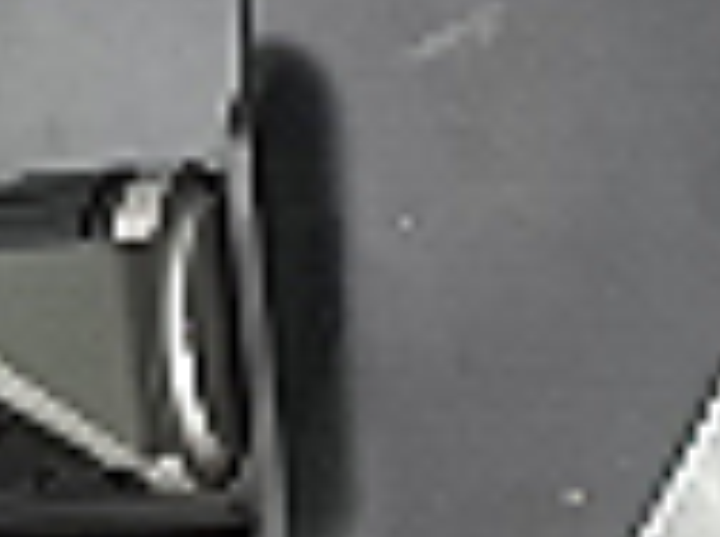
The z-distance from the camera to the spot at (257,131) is 402 mm.
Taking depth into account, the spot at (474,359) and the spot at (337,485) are 70 mm apart.
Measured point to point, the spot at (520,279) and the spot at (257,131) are 115 mm apart.
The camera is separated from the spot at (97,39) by 484 mm.
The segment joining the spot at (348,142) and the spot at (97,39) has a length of 157 mm.
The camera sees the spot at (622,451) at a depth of 380 mm.
